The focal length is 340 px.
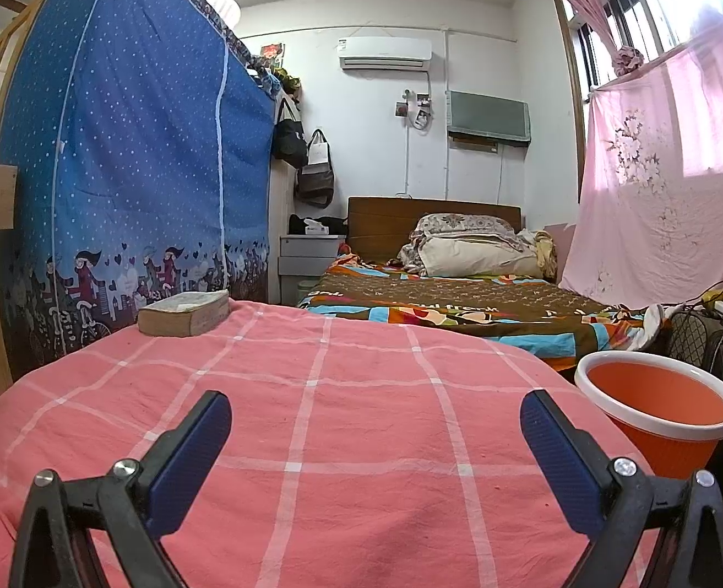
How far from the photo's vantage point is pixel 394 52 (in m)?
2.320

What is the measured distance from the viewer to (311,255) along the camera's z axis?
7.626ft

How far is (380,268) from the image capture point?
2337 mm

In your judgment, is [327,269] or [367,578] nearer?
[367,578]

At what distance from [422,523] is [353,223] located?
258.6 centimetres

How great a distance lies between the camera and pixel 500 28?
2.334 metres

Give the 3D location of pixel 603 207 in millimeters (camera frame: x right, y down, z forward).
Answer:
(1292, -473, 1437)

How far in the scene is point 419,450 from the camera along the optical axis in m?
0.196

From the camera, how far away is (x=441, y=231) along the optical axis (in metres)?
2.197

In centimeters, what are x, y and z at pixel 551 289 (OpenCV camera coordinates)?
(101.4, -2.7, 161.1)

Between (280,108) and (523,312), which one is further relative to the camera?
(280,108)

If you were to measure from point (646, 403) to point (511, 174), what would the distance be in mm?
2620

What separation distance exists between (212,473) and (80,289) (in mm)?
723

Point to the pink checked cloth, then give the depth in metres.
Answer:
(354, 443), 0.205 metres

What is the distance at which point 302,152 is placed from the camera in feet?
6.748

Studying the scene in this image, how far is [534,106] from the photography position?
222.4 cm

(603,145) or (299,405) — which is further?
(603,145)

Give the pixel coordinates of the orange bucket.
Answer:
(659, 417)

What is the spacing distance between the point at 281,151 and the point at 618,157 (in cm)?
196.6
